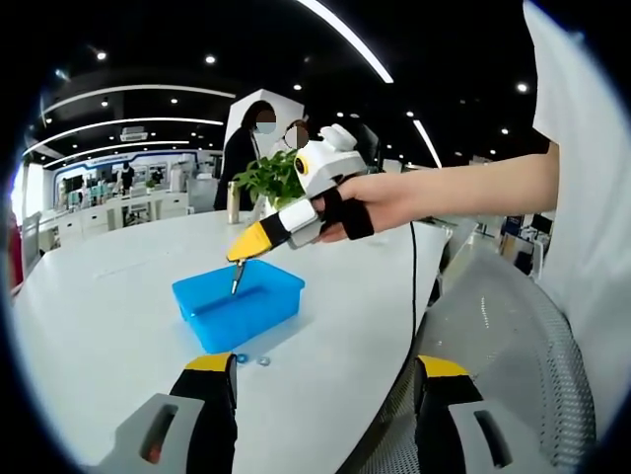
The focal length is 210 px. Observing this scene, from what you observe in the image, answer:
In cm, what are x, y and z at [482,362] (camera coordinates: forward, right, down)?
(16.8, 17.9, 12.3)

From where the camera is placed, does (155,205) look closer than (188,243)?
No

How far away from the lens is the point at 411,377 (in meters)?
0.21

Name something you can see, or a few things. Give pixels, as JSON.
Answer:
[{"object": "counter", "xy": [118, 296]}]

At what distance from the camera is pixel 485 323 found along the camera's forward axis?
208mm

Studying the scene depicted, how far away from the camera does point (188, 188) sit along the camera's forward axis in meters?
2.06

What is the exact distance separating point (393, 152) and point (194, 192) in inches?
171.43

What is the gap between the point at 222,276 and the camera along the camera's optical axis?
0.995ft

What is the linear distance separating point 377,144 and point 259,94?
205.2 centimetres

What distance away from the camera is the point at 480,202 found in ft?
0.59

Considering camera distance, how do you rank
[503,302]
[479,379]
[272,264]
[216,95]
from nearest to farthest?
[479,379]
[503,302]
[272,264]
[216,95]

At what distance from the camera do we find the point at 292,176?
687 millimetres

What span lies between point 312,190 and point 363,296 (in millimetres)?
227

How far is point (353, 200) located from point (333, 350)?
0.18m

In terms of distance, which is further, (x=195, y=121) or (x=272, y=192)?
(x=195, y=121)

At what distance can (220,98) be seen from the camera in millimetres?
2501

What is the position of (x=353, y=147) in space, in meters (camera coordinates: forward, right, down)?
(0.228, 0.031, -0.133)

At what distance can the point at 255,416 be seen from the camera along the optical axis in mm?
143
